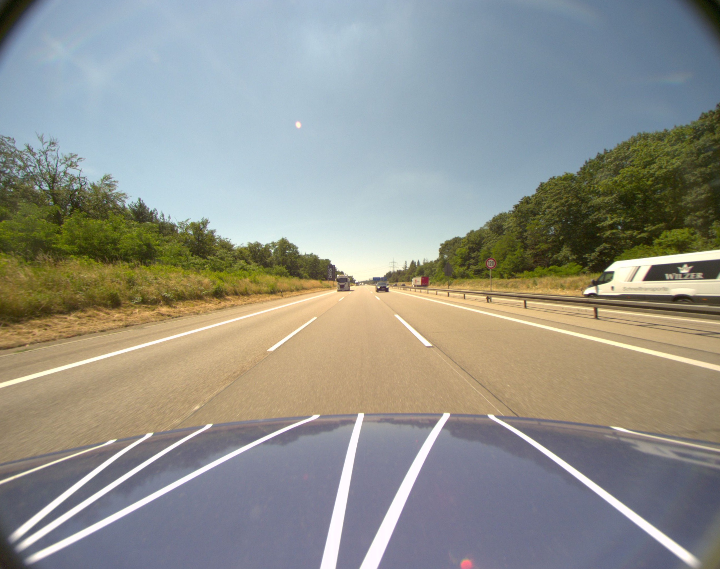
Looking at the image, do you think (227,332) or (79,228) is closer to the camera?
(227,332)

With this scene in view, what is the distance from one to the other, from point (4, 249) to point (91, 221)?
5143mm

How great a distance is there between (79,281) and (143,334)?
5.35 m

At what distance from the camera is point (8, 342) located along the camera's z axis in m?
7.56

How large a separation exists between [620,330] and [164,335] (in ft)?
49.9

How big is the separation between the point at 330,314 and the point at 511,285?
155ft

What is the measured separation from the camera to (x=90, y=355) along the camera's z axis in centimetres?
671

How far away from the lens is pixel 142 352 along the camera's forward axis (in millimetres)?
6791

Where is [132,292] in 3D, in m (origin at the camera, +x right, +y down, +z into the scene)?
(-12.26, 0.27, 13.54)

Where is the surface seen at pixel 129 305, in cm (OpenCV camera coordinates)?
(-1162, 89, 1265)

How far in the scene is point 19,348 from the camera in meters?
7.27

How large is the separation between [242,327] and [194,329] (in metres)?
1.91

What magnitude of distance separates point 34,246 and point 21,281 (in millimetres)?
12256

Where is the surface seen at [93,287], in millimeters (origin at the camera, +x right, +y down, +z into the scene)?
(-12899, 27, 12157)

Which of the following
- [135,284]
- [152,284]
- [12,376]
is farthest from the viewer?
[152,284]

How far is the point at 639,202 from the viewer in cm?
4614

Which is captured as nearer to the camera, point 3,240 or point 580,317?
point 580,317

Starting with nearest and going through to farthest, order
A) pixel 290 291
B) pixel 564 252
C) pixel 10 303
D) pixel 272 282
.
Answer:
1. pixel 10 303
2. pixel 272 282
3. pixel 290 291
4. pixel 564 252

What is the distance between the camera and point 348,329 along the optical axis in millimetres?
9254

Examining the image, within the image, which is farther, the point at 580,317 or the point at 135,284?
the point at 135,284

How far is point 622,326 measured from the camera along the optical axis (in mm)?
8137

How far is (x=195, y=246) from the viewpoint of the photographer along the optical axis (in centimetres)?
4827

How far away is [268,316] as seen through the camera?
13742 millimetres
